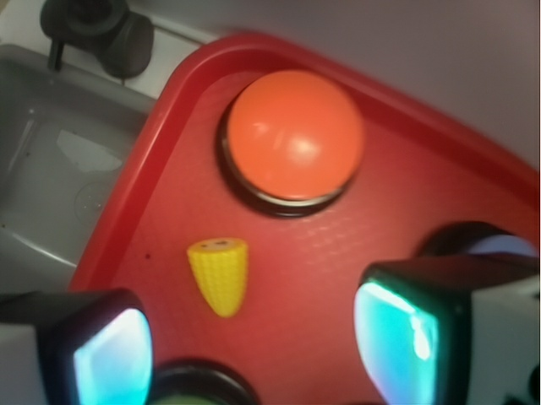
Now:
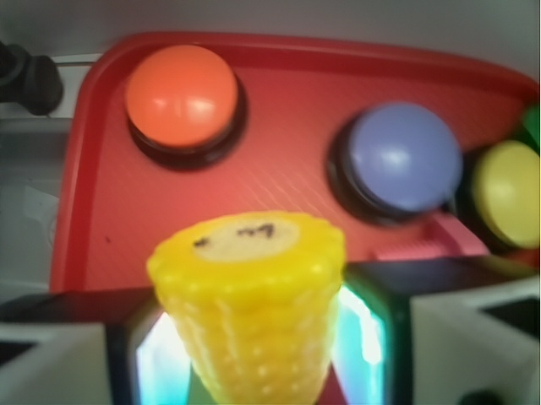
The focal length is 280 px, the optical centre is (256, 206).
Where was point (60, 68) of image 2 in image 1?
[156, 34]
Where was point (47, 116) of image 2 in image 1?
[122, 82]
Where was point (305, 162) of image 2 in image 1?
[392, 250]
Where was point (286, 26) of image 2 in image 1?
[435, 94]
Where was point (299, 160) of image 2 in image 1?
[386, 246]
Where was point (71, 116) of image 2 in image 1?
[151, 95]
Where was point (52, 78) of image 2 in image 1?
[146, 45]
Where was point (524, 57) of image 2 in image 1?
out of view
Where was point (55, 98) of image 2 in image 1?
[139, 67]
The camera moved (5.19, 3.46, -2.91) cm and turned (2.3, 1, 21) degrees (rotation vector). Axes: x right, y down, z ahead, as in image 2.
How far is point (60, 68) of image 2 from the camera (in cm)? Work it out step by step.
Match in image 1: (156, 34)
Lens distortion: too large to triangulate
Estimated depth ≈ 21.2 cm
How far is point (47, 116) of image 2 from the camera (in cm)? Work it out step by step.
Match in image 1: (122, 82)
Lens distortion: too large to triangulate
Estimated depth ≈ 20.8 cm
